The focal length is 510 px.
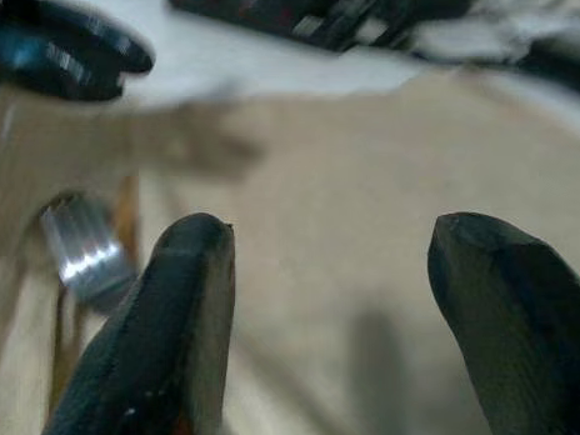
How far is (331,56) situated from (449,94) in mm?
121

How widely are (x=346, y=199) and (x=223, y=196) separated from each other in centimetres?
6.7

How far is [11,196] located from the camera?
26.5 cm

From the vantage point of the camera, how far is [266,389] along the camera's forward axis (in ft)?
0.598

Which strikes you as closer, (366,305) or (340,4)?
(366,305)

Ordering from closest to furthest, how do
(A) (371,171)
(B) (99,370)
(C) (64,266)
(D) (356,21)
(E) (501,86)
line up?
1. (B) (99,370)
2. (C) (64,266)
3. (A) (371,171)
4. (E) (501,86)
5. (D) (356,21)

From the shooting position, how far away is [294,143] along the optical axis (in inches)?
12.74

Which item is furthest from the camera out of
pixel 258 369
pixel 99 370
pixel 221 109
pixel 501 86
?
pixel 501 86

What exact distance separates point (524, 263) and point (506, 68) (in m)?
0.446

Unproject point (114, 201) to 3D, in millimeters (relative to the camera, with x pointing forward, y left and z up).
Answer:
(260, 90, 8)

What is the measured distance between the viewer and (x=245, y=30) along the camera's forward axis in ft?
1.691

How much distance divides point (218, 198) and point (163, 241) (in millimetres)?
189

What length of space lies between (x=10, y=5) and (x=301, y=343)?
7.82 inches

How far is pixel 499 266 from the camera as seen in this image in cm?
7.4

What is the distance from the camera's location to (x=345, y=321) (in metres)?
0.209

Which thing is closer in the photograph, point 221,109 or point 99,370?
point 99,370

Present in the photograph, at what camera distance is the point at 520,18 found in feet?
1.769

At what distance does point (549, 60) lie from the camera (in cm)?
45.5

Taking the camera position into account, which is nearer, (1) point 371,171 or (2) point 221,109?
(1) point 371,171

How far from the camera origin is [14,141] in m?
0.306

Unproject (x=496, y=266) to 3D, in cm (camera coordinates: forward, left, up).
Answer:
(7.4, -3.0, -0.7)

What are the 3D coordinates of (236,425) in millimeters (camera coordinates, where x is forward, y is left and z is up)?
(172, 18, -69)
